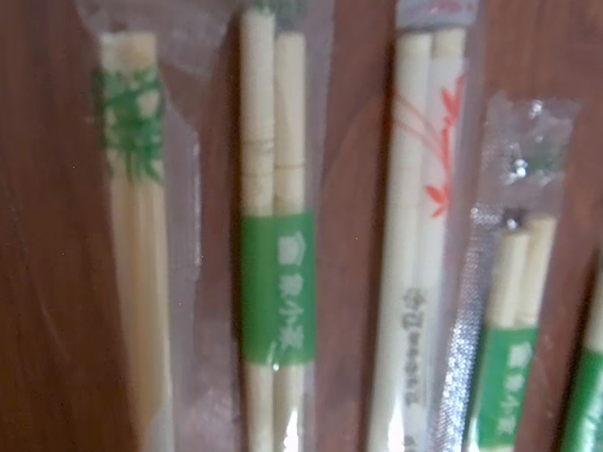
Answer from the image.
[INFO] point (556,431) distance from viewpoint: 0.14 metres
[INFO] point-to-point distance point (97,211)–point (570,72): 0.09 metres
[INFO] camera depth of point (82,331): 0.08 metres
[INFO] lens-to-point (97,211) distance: 0.08 metres
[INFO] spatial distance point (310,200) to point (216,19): 0.03 metres
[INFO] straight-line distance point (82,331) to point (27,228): 0.02 metres
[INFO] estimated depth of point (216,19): 0.08 metres
